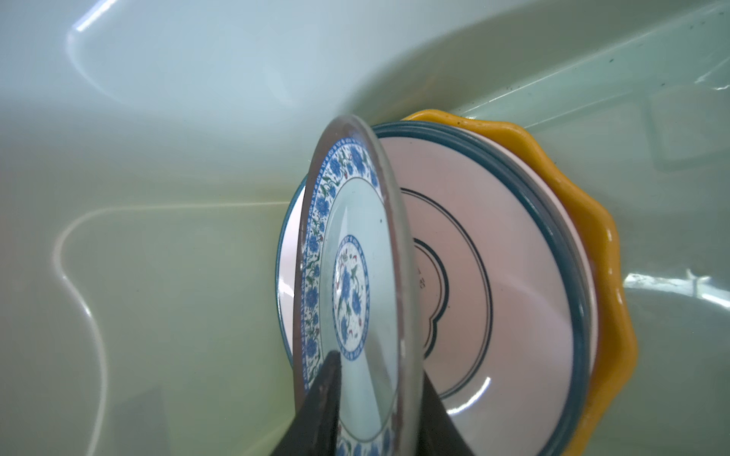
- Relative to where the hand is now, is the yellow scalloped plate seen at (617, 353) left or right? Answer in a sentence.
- From the hand's current position, the yellow scalloped plate seen at (617, 353) is to the right.
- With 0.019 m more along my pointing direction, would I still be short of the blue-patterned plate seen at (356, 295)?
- yes
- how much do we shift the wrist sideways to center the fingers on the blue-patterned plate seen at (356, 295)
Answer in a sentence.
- The lateral offset of the blue-patterned plate seen at (356, 295) from the gripper fingertips is 0.004 m left.
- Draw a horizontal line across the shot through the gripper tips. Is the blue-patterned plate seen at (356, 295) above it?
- Yes.
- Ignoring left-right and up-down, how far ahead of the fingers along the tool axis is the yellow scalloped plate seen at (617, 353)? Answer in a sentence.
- The forward distance from the fingertips along the tool axis to the yellow scalloped plate seen at (617, 353) is 0.007 m.
